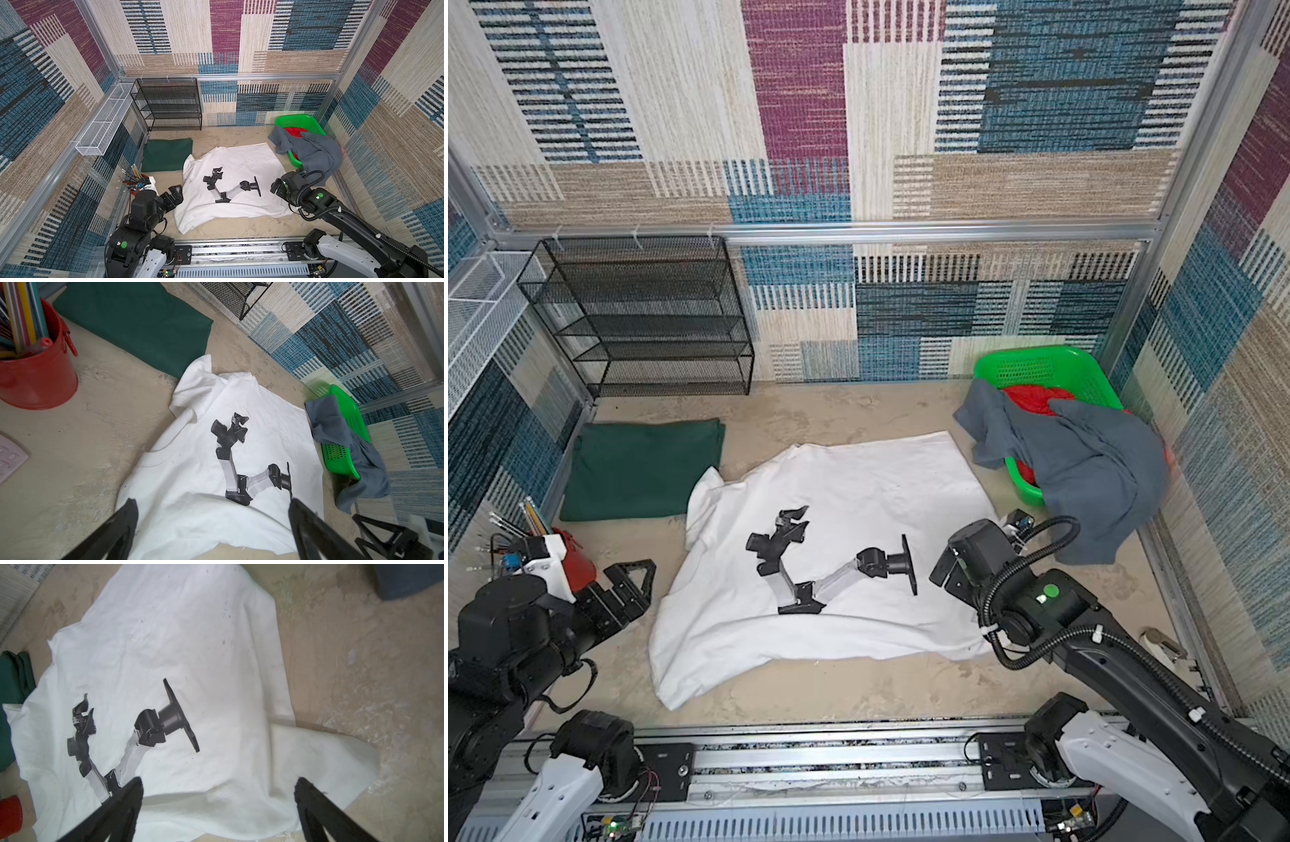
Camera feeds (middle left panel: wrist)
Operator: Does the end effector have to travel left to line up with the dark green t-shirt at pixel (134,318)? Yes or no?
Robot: yes
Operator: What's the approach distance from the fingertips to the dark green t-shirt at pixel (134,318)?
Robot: 330mm ahead.
